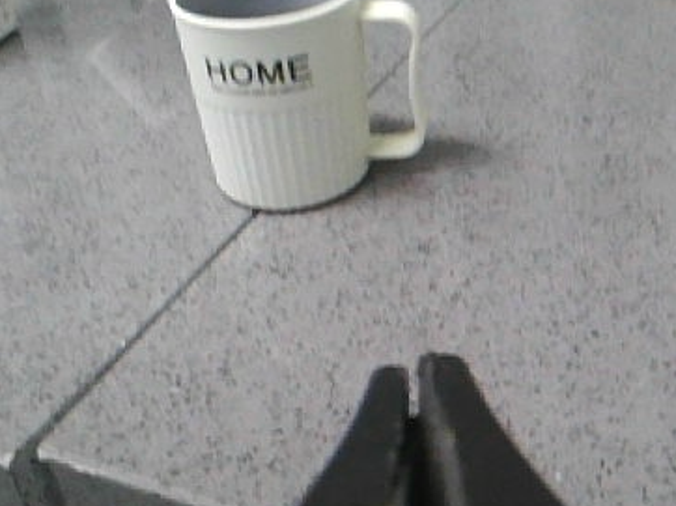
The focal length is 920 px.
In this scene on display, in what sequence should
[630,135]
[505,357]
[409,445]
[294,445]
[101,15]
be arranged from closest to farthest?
[409,445] < [294,445] < [505,357] < [630,135] < [101,15]

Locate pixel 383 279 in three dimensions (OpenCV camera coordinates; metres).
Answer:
(0.019, 0.011, 0.379)

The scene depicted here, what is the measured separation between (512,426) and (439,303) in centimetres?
6.8

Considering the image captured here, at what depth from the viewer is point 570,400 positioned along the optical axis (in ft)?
1.035

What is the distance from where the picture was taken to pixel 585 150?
440 millimetres

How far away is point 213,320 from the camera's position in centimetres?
37.2

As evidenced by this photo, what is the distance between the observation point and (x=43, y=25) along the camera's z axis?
642 mm

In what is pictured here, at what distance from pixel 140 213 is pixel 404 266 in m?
0.134

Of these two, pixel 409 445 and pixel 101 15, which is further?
pixel 101 15

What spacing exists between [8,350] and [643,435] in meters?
0.238

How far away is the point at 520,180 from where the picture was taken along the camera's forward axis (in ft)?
1.396

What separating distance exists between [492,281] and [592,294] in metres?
0.040

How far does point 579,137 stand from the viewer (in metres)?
0.450

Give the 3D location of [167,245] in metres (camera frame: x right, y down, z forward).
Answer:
(-0.075, -0.004, 0.416)

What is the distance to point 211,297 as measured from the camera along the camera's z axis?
1.254 ft

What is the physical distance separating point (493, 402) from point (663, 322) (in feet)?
0.248

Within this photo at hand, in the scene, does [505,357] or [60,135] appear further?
[60,135]

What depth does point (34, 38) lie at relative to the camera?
622 mm

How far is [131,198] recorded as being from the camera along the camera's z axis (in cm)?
45.1

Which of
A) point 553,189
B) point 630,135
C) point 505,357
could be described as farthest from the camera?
point 630,135

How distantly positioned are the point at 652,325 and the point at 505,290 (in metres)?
0.058

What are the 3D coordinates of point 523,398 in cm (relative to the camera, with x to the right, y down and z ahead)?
(6.4, 5.0, 31.9)
